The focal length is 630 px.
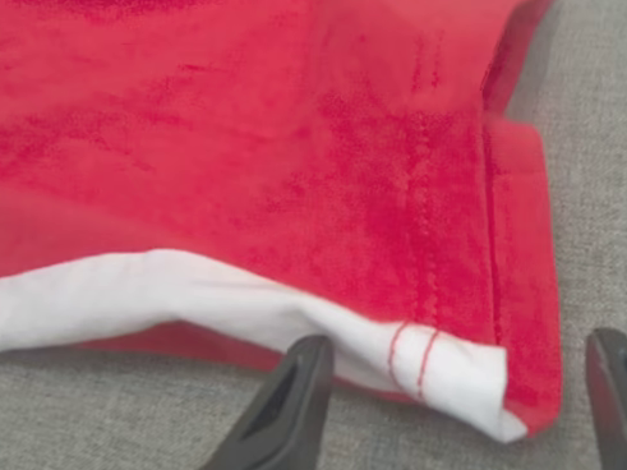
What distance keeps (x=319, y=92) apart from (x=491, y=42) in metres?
0.04

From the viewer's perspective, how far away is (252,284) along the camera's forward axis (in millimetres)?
121

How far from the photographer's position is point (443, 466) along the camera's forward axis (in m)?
0.11

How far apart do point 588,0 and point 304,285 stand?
107 mm

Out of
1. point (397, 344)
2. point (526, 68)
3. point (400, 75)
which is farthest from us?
point (526, 68)

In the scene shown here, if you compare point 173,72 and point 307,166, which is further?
point 173,72

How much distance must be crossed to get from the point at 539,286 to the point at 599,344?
0.69 inches

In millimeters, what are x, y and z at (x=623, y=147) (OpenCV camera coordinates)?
(67, -20, 129)

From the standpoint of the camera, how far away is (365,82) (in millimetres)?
136

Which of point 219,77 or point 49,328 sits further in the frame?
point 219,77

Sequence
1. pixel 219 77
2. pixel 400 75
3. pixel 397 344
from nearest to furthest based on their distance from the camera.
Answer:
pixel 397 344 → pixel 400 75 → pixel 219 77

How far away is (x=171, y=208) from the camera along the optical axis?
163mm

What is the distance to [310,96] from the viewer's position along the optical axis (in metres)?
0.15

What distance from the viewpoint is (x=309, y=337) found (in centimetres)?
10.4

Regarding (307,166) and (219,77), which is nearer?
(307,166)

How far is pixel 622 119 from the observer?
13.4 centimetres

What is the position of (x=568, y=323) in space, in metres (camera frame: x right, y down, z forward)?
(0.048, 0.017, 0.113)

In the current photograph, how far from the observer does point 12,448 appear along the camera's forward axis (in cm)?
15.3

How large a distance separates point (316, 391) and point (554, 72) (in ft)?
0.33

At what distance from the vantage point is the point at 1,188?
18.2 cm

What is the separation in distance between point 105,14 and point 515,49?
5.28 inches

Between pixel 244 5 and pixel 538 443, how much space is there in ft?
0.50

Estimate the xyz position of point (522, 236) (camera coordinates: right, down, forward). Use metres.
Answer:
(0.037, 0.000, 0.109)
